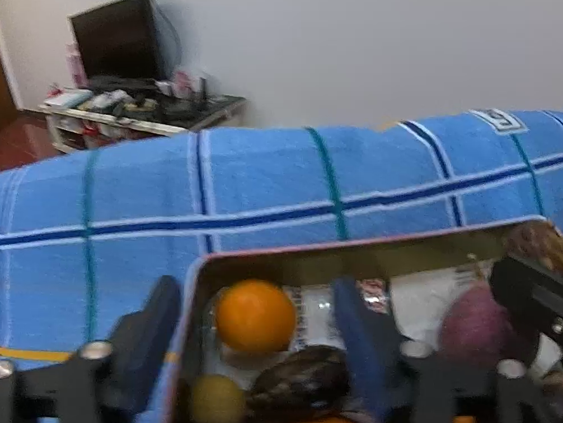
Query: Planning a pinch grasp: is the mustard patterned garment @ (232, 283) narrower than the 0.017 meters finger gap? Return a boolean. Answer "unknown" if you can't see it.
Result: unknown
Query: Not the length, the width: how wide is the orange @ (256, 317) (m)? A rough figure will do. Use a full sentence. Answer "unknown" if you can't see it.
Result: The span of the orange @ (256, 317) from edge to edge is 0.04 meters.
